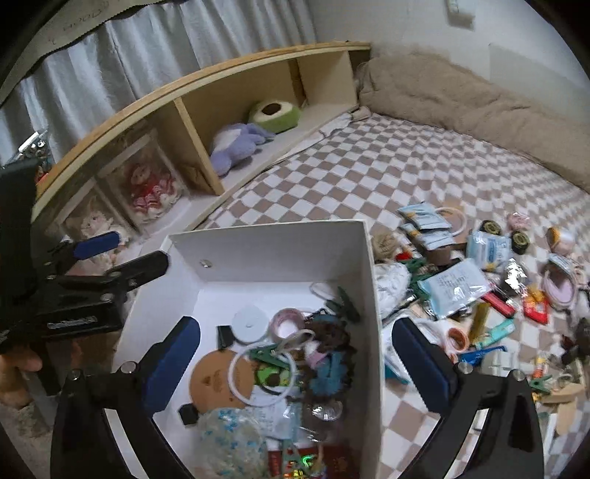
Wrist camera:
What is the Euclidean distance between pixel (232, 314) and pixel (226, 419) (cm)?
distance from pixel (232, 314) to pixel (226, 419) is roughly 15.9 cm
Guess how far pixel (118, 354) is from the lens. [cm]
From the lens, pixel (118, 354) is about 17.3 cm away.
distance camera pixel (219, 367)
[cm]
The range from the camera to pixel (219, 367) is 25.3 cm.
